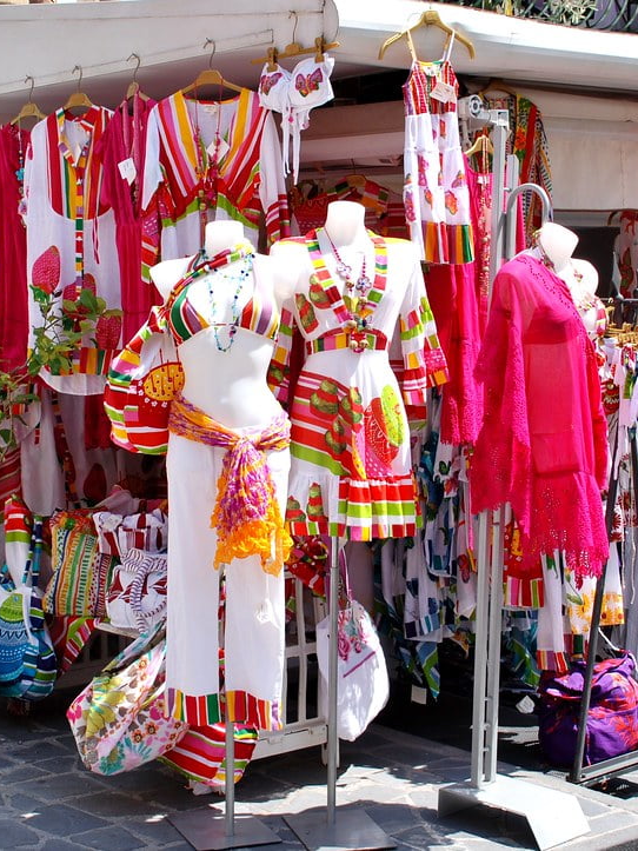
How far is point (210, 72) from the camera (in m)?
5.336
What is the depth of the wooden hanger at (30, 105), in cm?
591.8
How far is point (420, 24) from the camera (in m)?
5.043
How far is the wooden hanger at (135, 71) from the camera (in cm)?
552.7
